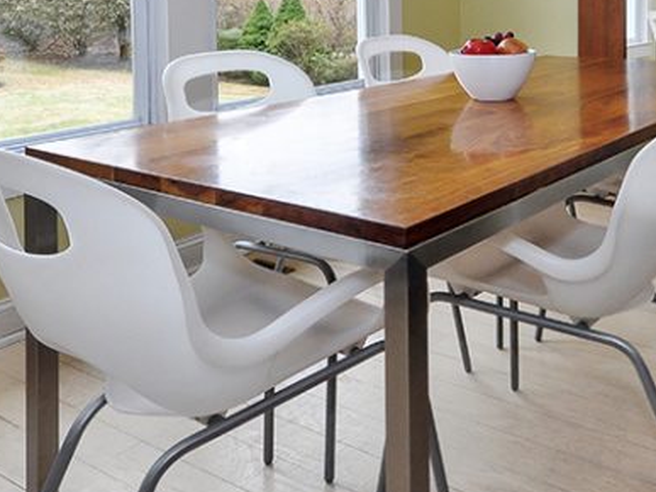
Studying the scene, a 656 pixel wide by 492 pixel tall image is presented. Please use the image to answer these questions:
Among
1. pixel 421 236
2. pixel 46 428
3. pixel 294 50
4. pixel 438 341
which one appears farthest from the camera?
pixel 294 50

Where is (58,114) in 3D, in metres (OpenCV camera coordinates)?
(-0.83, -0.41, 2.92)

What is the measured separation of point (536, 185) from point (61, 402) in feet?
4.81

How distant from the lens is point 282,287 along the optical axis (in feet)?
5.53

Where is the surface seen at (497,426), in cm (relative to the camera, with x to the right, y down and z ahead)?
(39, 41, 215)

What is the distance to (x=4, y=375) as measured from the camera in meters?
2.55

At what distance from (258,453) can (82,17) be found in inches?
61.8

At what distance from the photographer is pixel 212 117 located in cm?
196

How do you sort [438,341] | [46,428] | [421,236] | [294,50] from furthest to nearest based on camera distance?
[294,50] → [438,341] → [46,428] → [421,236]

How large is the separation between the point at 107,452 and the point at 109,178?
0.83 metres

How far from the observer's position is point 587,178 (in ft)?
5.09

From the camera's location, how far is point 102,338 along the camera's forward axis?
3.89 feet

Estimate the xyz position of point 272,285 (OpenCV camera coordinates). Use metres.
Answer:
(-0.10, 0.07, 1.69)

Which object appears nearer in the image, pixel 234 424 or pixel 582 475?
pixel 234 424

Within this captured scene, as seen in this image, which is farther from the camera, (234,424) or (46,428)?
(46,428)

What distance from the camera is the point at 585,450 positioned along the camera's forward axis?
204cm

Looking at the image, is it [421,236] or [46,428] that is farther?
[46,428]

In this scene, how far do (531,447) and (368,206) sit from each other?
3.53ft

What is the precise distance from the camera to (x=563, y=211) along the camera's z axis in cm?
225

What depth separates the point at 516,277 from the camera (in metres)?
1.72

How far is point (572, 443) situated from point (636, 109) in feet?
2.44

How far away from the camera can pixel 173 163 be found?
1487mm

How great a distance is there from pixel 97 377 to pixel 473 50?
4.28 ft
